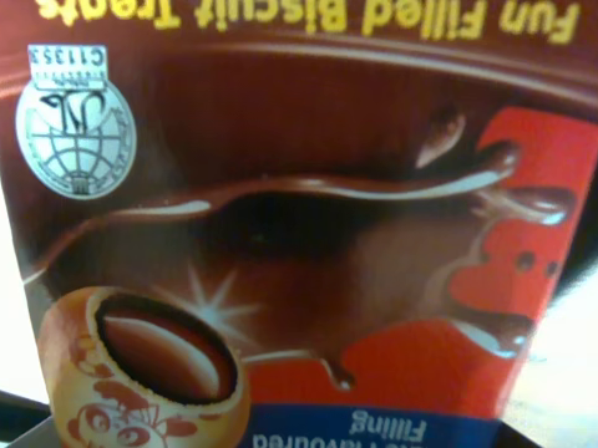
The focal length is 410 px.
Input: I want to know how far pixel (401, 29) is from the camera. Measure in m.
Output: 0.045 m
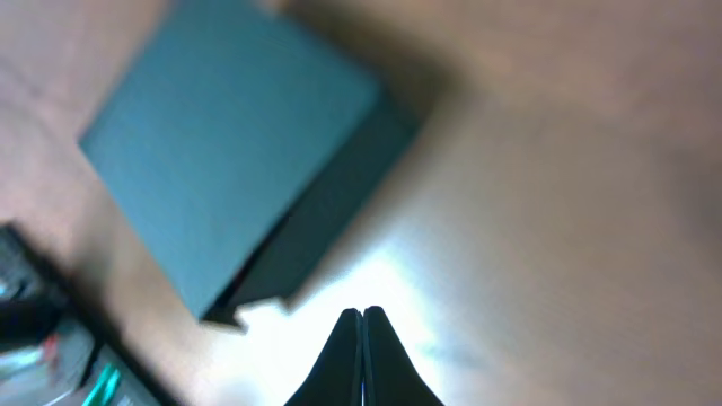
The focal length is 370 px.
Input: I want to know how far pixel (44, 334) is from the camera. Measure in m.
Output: 0.408 m
